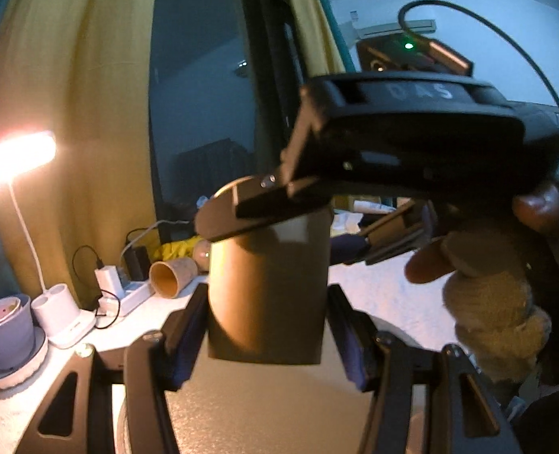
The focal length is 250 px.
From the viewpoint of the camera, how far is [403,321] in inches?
10.35

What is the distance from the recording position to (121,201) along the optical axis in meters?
0.427

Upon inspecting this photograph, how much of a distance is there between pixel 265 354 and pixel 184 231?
2.005 ft

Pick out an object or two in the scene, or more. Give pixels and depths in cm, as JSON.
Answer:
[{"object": "brown paper cup", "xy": [266, 290], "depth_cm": 9.0}]

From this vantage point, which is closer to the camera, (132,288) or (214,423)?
(214,423)

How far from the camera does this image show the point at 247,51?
3.773 feet

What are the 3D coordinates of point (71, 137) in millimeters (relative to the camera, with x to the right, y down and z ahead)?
(-395, -174, 325)

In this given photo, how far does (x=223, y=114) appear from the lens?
1028 millimetres

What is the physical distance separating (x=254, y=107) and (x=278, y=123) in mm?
227

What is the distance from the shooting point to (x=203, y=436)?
0.143 metres

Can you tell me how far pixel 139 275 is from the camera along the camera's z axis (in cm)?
43.8

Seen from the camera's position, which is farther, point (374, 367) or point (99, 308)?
point (99, 308)

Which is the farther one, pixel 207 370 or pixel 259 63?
pixel 259 63

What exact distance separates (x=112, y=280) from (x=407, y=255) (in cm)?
55.8

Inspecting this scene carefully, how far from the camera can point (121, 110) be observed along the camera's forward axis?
14.99 inches

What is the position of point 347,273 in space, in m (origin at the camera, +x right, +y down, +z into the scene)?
(0.120, 0.081, 0.418)

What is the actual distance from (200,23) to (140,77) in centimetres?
82.4

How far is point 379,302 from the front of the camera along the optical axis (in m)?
0.315
